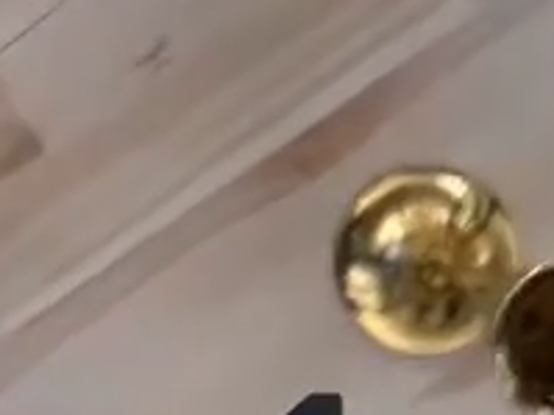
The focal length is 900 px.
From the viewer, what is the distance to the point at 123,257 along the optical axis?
0.327 metres

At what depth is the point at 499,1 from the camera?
32.3 cm

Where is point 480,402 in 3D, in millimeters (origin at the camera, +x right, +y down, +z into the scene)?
(77, 73, 329)

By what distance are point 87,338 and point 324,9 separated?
0.471ft

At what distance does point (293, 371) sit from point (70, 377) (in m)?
0.080

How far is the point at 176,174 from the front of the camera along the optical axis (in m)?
0.326

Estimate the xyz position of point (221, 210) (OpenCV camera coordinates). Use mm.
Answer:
(-19, 2, 326)

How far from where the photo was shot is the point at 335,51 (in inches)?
12.75

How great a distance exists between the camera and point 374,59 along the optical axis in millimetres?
324

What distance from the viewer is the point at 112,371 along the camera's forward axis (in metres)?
0.328

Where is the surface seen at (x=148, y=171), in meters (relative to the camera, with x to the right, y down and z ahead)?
(-0.044, -0.012, 0.326)

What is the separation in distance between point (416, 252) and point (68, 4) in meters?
0.147

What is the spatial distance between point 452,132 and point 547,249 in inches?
2.20

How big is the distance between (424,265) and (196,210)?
0.274 ft

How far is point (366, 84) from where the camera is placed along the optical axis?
1.065 ft

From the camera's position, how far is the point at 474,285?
319 millimetres

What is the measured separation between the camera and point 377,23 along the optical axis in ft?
1.062

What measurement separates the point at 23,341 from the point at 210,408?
70 mm
